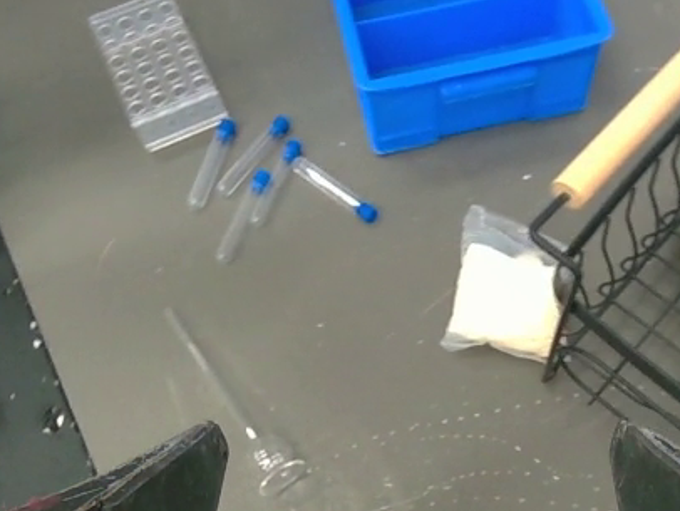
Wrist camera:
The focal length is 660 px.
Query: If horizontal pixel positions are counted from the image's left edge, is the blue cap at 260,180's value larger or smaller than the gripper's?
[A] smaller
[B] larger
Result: [A] smaller
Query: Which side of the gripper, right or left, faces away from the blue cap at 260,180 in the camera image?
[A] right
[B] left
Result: [A] right
